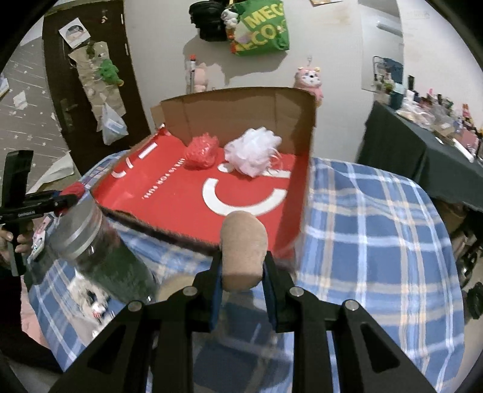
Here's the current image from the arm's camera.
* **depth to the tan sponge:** 4.1 inches.
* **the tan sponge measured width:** 1.1 inches.
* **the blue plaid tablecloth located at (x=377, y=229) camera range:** 8.0 inches.
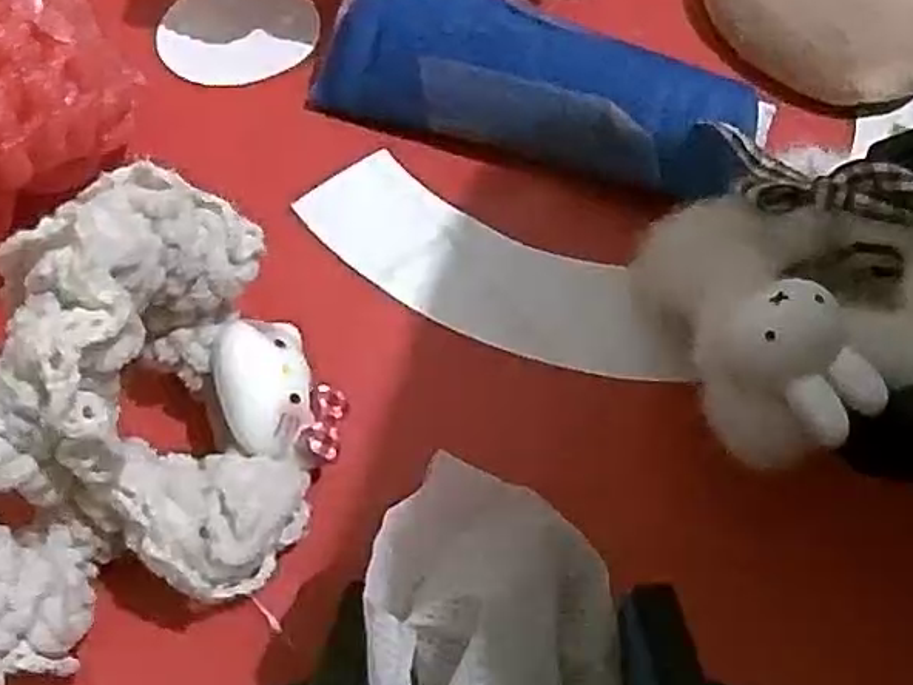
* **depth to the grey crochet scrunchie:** 3.9 inches.
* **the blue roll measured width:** 1.0 inches.
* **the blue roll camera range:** 5.9 inches.
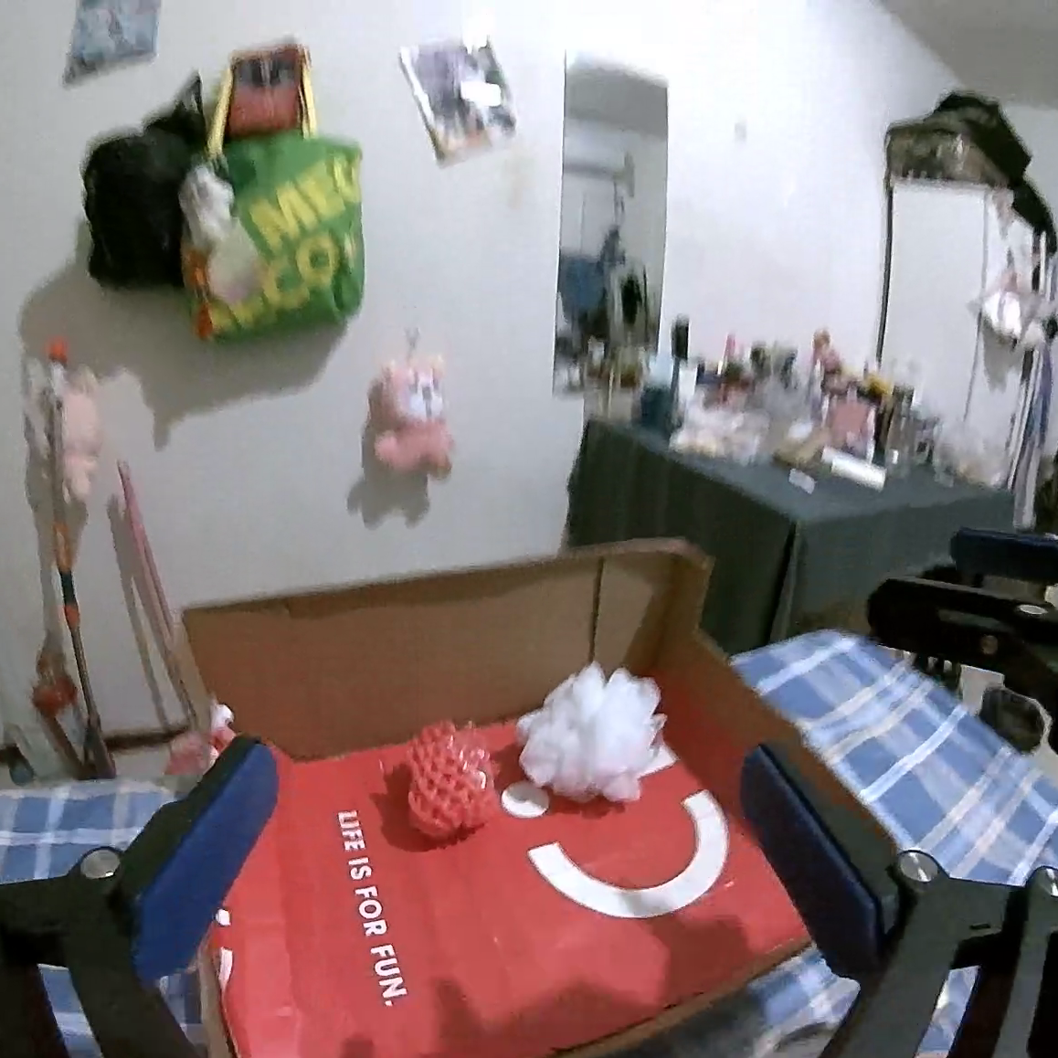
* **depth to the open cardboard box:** 14.6 inches.
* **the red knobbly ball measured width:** 1.9 inches.
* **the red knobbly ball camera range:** 12.2 inches.
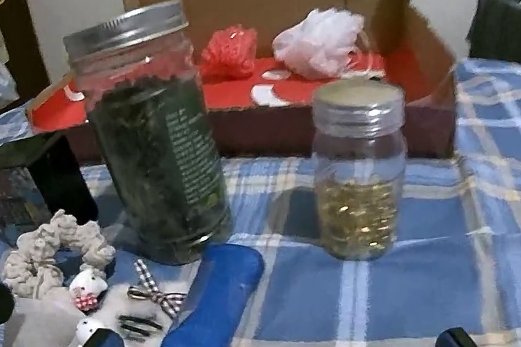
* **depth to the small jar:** 6.2 inches.
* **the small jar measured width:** 1.6 inches.
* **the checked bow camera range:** 6.5 inches.
